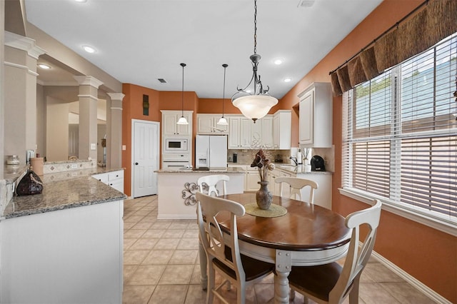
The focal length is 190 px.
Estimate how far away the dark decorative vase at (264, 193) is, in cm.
148.9
